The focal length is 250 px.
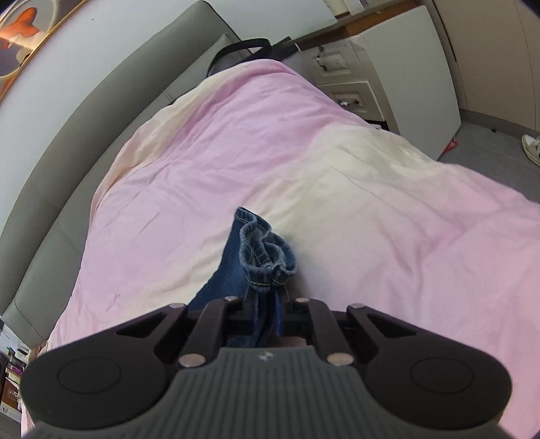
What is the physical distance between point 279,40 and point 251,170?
76.7cm

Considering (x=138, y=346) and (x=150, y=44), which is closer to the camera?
(x=138, y=346)

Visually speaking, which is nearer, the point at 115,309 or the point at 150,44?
the point at 115,309

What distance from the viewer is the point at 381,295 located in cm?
17.5

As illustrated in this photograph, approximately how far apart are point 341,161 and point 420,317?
0.669ft

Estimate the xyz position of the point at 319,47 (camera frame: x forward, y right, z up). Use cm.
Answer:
(70.5, 16.9, 62.2)

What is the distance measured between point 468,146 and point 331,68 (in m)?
0.741

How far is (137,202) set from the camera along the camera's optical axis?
0.487 metres

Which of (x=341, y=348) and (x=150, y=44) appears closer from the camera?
(x=341, y=348)

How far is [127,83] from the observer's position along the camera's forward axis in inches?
23.43

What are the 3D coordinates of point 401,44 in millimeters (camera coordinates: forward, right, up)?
(613, 448, 627)

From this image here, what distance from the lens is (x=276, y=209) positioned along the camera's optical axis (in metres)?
0.315

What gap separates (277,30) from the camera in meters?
0.773

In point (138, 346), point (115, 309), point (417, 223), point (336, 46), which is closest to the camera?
point (138, 346)

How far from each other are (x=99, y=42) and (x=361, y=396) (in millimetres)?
1078

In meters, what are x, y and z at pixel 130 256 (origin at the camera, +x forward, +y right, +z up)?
(0.416, -0.264, -0.057)

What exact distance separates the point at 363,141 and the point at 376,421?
309 mm

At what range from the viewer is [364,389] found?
0.043 m

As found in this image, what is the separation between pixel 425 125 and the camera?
81.2cm

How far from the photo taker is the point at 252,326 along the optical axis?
89 mm

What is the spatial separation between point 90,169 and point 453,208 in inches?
34.96

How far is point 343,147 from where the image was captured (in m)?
0.303

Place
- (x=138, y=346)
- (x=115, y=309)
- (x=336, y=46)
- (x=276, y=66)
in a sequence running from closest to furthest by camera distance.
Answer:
(x=138, y=346) → (x=115, y=309) → (x=276, y=66) → (x=336, y=46)
